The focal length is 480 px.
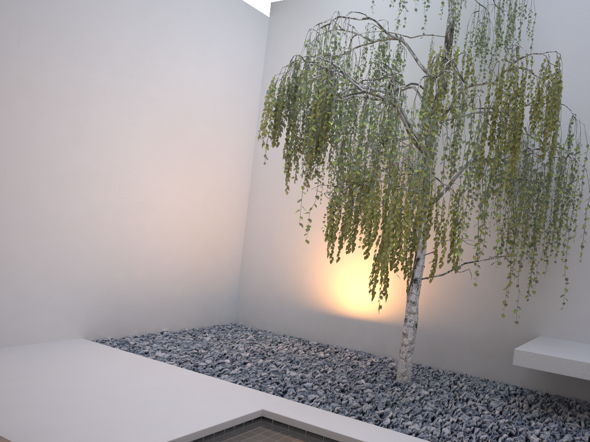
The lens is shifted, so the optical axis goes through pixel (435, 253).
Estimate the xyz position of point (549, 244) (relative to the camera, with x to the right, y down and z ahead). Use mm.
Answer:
(873, -70, 3592)

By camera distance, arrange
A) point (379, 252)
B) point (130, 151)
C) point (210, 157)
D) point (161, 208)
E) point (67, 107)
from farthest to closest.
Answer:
point (210, 157) > point (161, 208) > point (130, 151) > point (67, 107) > point (379, 252)

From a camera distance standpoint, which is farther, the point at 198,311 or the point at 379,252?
the point at 198,311

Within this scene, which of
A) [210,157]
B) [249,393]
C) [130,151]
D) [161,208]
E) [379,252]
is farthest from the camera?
[210,157]

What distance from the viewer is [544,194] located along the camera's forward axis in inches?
125

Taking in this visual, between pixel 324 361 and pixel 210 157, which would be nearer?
pixel 324 361

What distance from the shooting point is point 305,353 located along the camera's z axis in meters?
4.16

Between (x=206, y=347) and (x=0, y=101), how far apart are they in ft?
7.20

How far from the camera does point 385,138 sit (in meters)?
2.64

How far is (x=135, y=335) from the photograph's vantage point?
4152 millimetres

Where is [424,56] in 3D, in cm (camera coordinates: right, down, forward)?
(-9, -172, 423)

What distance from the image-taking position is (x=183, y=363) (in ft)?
11.4

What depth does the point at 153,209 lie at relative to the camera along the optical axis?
4175mm

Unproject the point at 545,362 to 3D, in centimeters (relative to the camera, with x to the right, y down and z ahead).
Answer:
(72, 67, 299)

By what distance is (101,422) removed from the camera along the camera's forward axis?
7.49ft

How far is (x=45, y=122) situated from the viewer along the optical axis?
3400 mm

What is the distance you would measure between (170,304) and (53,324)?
93cm

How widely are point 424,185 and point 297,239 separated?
2.39 meters

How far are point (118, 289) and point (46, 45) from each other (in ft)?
6.10

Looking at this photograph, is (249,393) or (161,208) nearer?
(249,393)

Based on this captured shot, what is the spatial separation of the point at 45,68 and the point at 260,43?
6.80ft

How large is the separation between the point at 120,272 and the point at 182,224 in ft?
2.23

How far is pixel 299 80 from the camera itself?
2.98 m
